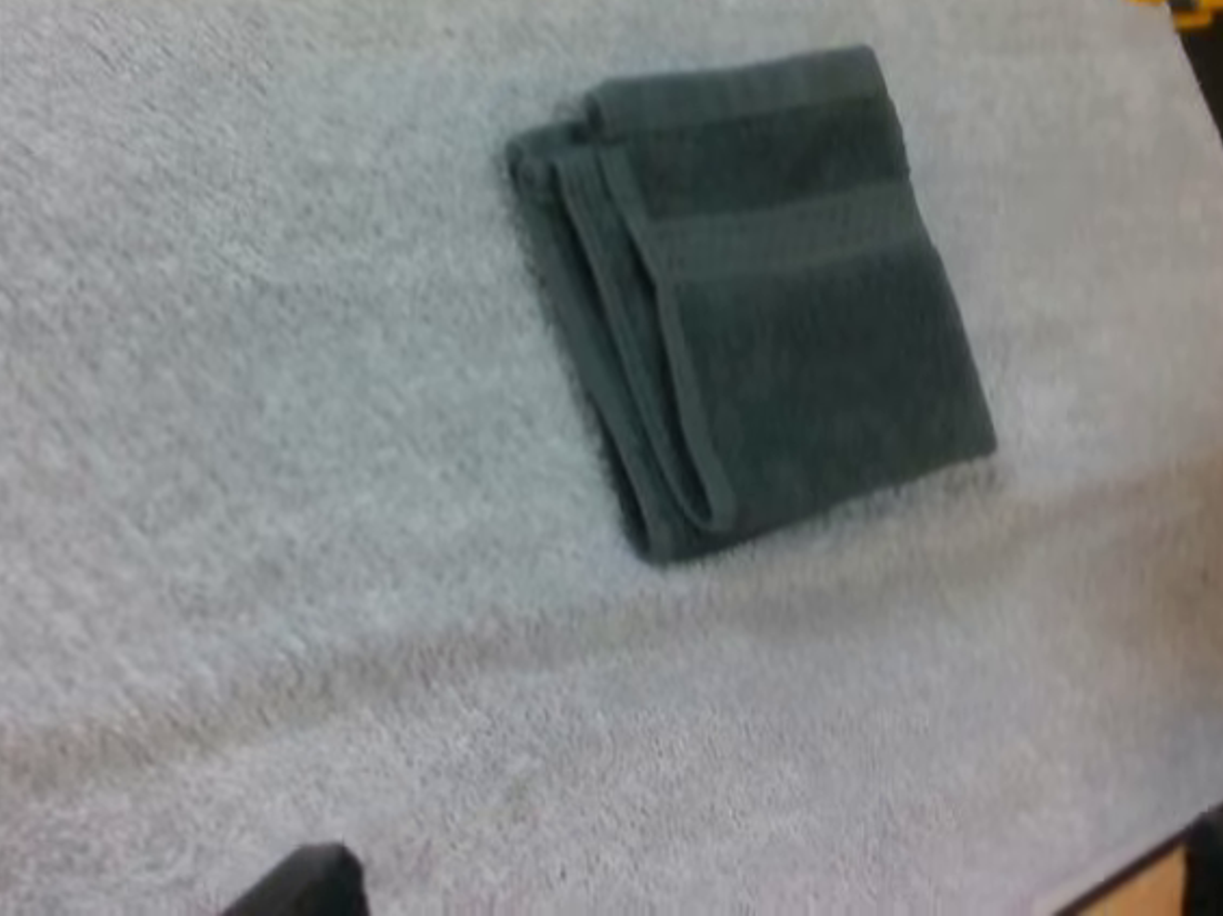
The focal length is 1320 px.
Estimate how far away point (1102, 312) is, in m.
0.466
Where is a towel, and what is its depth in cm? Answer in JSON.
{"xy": [743, 267], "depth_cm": 36.2}
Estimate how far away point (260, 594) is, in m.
0.268
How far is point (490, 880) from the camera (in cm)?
28.4
